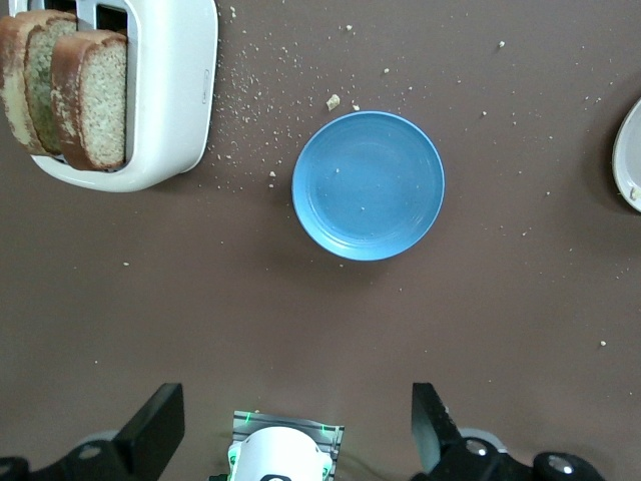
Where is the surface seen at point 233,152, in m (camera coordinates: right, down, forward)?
(-0.119, -0.121, 0.511)

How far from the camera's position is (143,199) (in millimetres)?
534

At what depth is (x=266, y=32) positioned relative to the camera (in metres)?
0.459

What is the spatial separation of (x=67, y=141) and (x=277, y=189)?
276 mm

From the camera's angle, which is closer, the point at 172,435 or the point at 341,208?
the point at 172,435

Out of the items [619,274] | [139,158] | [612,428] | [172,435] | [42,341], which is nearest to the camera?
[172,435]

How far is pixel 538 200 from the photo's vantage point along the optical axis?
1.745 ft

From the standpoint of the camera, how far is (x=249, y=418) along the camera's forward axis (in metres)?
0.678

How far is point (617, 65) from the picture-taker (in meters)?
0.470

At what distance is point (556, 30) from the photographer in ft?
1.500

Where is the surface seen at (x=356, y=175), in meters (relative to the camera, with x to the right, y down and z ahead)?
(0.043, -0.092, 0.515)

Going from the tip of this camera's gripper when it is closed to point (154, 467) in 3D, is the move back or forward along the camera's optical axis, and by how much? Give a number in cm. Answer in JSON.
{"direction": "back", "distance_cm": 3.9}

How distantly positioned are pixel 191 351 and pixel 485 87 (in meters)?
0.574

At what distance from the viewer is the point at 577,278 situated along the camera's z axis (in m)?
0.574

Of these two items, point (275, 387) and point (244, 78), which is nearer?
point (244, 78)

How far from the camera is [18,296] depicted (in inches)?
23.26

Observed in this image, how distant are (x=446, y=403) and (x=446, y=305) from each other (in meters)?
0.194

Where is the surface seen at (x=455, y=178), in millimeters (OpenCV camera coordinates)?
(177, -89, 522)

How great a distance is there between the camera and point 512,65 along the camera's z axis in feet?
1.544

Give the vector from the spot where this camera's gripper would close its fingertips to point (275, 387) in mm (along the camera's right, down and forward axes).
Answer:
(-71, 178, 488)

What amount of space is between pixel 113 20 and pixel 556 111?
1.649 feet

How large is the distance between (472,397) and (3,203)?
777mm

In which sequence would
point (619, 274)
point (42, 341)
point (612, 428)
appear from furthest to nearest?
1. point (612, 428)
2. point (42, 341)
3. point (619, 274)

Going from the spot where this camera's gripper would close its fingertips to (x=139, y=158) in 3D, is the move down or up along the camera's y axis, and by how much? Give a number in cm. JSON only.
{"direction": "up", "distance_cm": 14.1}

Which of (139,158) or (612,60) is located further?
(612,60)

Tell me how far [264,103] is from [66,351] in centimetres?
51.3

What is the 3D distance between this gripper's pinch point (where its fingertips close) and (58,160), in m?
0.335
